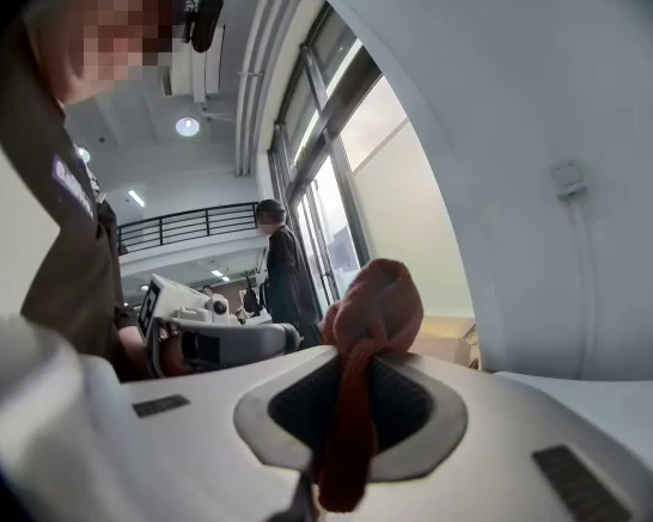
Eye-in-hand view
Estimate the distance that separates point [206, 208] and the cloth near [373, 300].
553.9 centimetres.
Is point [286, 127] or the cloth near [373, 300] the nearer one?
The cloth near [373, 300].
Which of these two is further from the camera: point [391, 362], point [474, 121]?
Point [474, 121].
